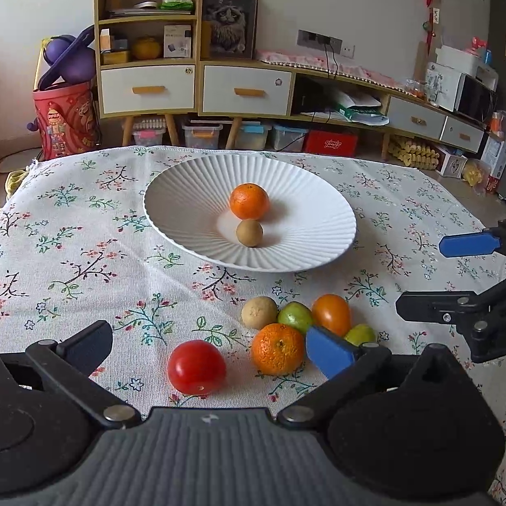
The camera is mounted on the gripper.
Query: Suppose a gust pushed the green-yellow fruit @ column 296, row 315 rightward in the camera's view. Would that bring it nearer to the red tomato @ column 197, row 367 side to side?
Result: no
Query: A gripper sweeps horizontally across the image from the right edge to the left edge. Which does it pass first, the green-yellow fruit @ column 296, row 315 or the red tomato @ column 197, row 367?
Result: the green-yellow fruit
